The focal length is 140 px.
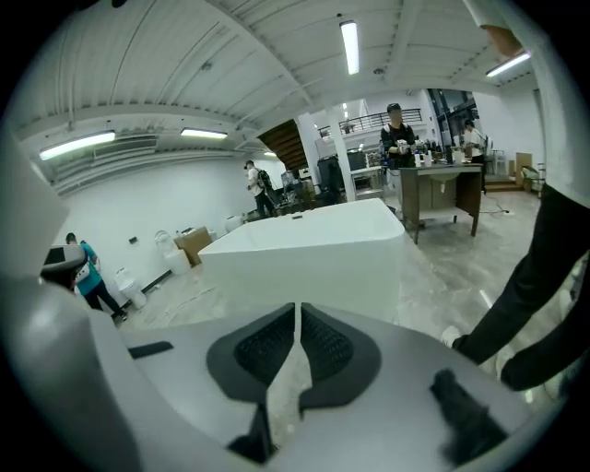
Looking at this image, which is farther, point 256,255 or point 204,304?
point 204,304

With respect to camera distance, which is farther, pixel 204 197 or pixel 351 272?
pixel 204 197

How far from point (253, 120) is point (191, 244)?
3.459 metres

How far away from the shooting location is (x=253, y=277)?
0.829m

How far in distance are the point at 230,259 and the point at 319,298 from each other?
0.603 meters

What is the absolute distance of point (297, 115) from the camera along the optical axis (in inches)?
116.99

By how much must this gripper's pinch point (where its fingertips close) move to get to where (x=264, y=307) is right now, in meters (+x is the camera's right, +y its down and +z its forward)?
(-0.260, 0.501, 0.871)

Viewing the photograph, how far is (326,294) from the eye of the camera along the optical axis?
27.20 inches

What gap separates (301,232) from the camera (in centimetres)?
128.4

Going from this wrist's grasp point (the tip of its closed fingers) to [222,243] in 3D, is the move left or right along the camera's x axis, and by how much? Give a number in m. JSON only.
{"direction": "left", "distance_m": 0.737}

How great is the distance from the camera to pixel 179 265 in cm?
217.4

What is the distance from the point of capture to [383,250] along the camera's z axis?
483mm

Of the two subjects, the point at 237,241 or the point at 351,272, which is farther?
the point at 237,241

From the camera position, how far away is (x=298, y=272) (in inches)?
26.78

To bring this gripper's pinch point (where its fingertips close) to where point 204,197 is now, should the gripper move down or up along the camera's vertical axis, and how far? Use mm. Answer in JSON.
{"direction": "up", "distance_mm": 1116}

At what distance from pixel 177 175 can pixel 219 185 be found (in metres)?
1.350

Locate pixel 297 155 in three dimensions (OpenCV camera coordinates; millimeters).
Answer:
(-61, -3001, 4790)

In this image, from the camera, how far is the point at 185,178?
2.922 metres

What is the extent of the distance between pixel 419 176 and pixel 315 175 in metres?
3.121

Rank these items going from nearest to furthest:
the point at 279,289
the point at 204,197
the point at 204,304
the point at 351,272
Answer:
1. the point at 351,272
2. the point at 279,289
3. the point at 204,304
4. the point at 204,197

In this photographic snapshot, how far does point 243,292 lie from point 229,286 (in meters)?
0.158

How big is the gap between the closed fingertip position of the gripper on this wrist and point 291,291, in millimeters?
718

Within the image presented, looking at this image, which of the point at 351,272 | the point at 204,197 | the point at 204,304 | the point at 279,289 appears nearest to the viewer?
the point at 351,272

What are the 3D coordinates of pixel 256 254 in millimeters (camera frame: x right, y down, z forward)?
(-227, 106, 725)

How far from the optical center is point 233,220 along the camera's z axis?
3939 millimetres

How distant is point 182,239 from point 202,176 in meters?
2.206

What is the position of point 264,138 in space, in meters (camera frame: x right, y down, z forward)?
(-1.140, -3.164, 3.946)
